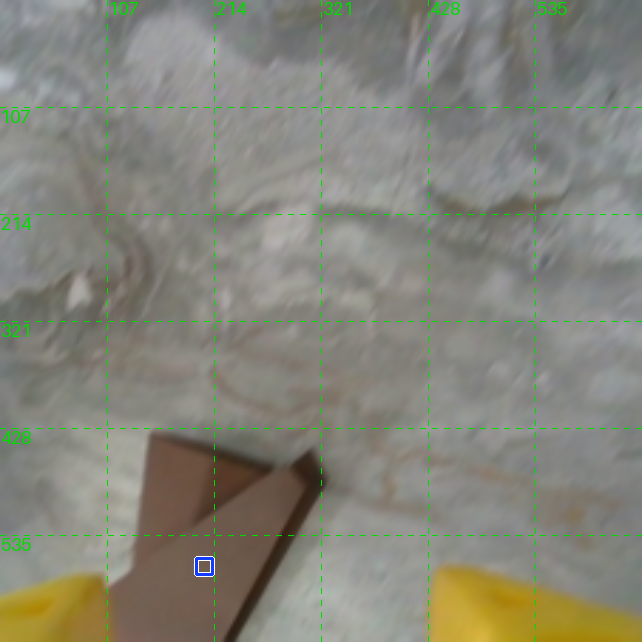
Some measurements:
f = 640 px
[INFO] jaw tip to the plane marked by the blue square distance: 14.0 cm
